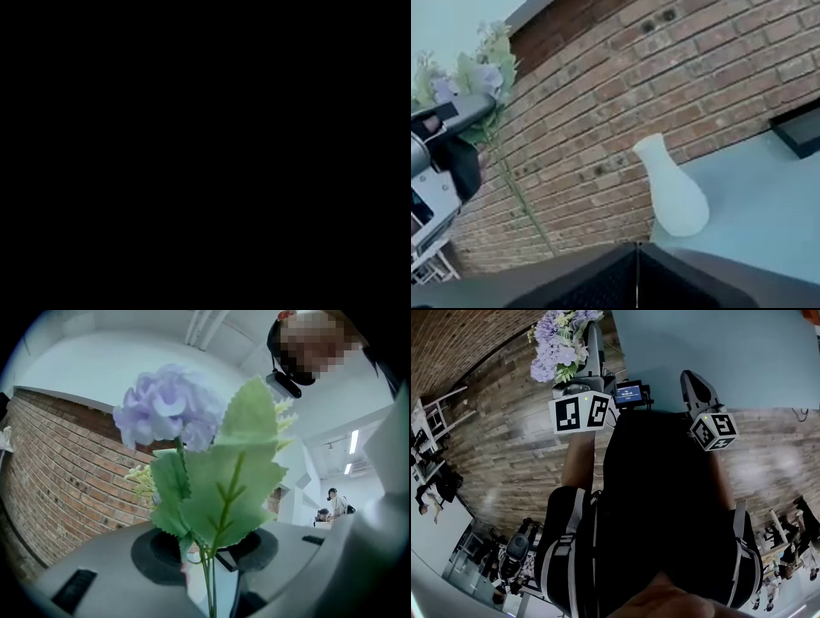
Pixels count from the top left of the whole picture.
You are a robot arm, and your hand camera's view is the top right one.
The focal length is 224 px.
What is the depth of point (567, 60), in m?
0.731
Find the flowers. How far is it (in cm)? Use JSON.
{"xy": [474, 76], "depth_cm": 23.1}
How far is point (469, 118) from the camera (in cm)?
20.5
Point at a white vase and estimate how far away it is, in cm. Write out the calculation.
Pixel: (673, 187)
Opposite edges: (652, 197), (688, 175)
Apparent size = sqrt((688 - 652)^2 + (197 - 175)^2) = 42 px
True size: about 7.8 cm
Distance from the camera = focal length * true size / apparent size = 224 * 7.8 / 42 = 41.6 cm
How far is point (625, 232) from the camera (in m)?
0.900
